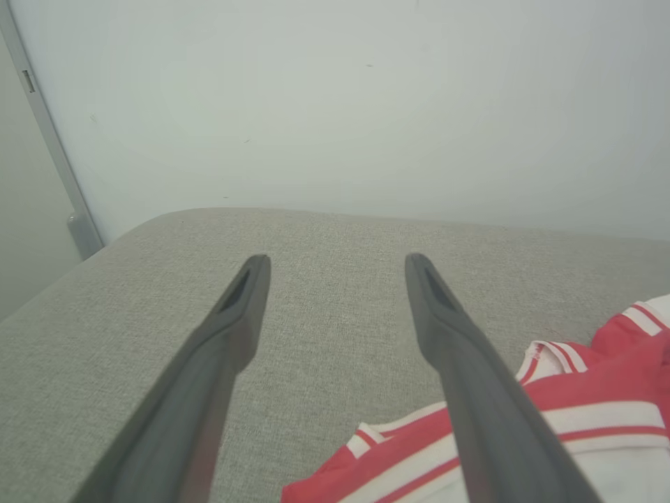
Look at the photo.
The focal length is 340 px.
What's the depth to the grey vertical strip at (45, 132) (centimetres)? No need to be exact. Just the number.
63

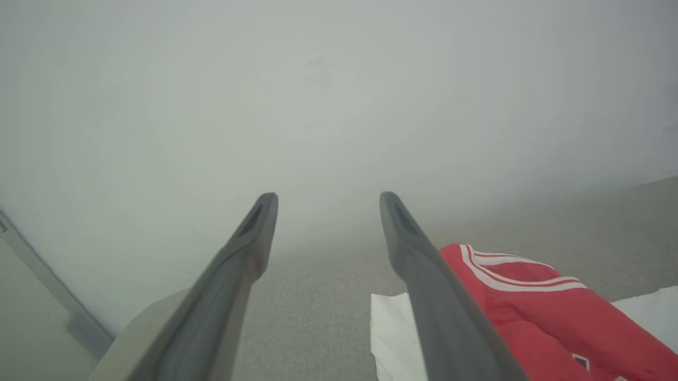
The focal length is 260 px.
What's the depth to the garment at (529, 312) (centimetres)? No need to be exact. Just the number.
23

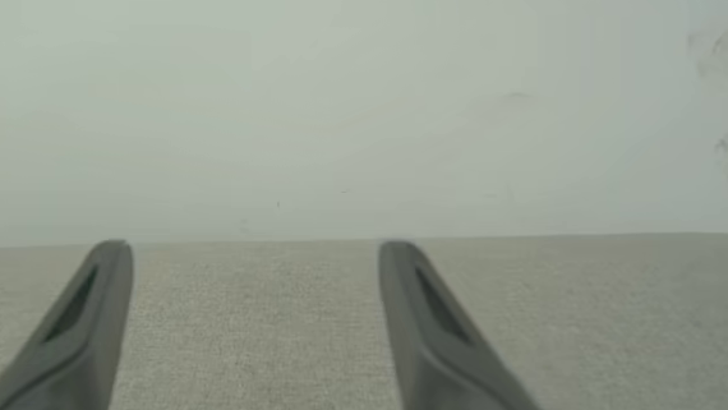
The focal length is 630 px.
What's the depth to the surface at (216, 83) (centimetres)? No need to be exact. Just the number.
61

